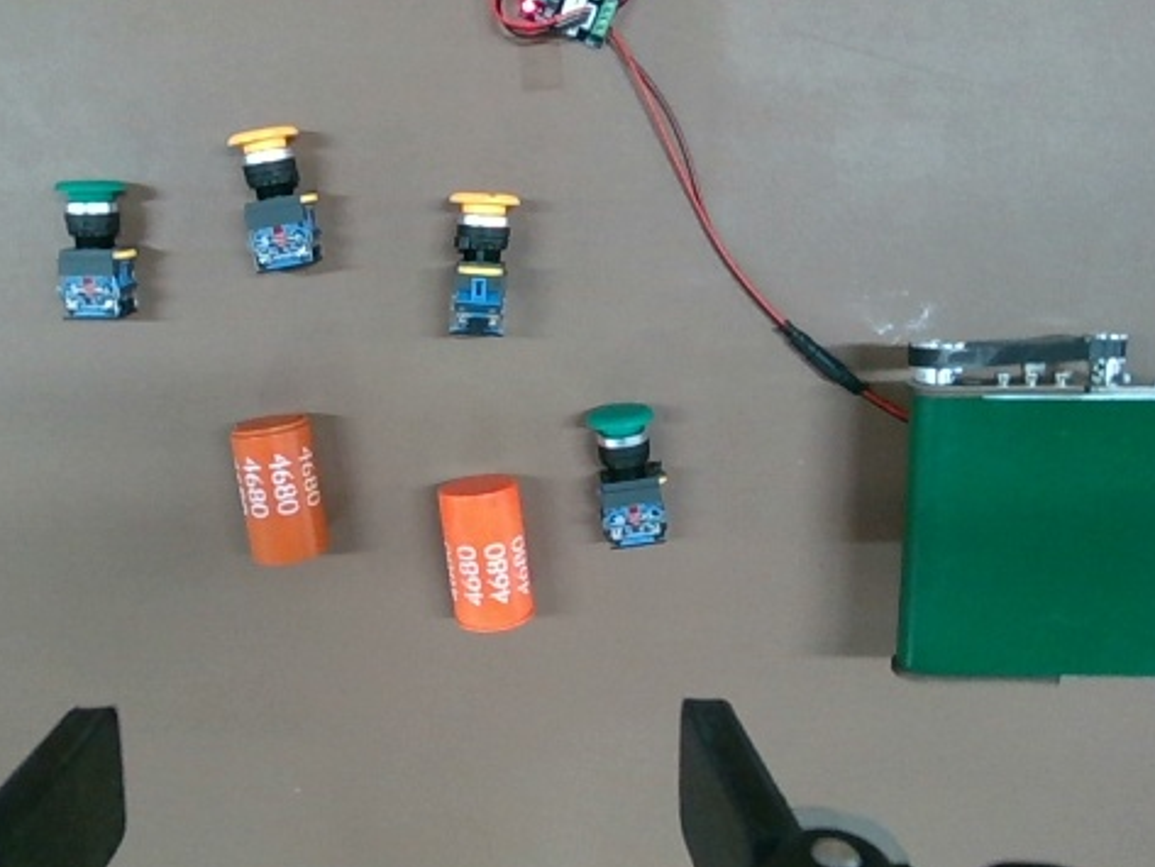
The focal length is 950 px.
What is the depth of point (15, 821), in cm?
11.5
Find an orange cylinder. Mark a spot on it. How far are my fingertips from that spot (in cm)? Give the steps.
Where the fingertips would meet: at (407, 725), depth ≈ 16.4 cm
Orange cylinder: at (272, 448), depth ≈ 52.8 cm
Ahead = object depth − fingertip depth = 52.8 − 16.4 = 36.4 cm
Right of the fingertips ≈ -9.8 cm
Down from the fingertips ≈ -1.7 cm
Distance = √(ahead² + right² + down²) = √(36.4² + (-9.8)² + (-1.7)²) = 37.7 cm
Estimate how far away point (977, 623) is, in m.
0.487
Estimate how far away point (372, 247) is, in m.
0.550
